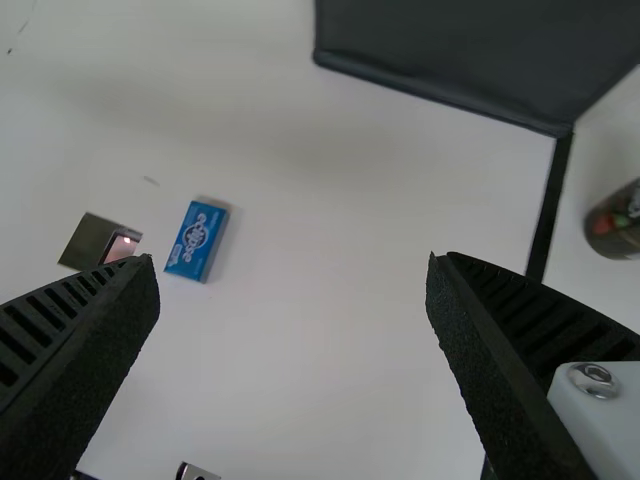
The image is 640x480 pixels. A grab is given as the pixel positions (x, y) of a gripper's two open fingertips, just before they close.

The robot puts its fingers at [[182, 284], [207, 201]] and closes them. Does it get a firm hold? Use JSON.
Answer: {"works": true}

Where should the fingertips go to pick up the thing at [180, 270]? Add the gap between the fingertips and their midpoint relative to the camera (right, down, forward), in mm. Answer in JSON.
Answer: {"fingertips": [[172, 235], [227, 251]], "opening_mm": 60, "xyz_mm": [-123, 4, 400]}

